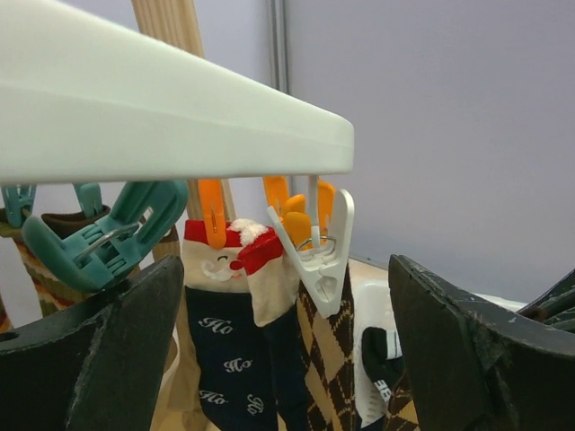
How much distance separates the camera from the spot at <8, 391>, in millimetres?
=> 57 millimetres.
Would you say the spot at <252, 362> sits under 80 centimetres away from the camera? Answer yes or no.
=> Yes.
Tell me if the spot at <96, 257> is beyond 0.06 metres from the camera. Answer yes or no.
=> Yes.
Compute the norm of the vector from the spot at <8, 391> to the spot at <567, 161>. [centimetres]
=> 69.8 centimetres.
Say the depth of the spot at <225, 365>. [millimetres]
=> 354 millimetres.
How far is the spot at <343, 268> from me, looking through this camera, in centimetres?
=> 14.7 centimetres.
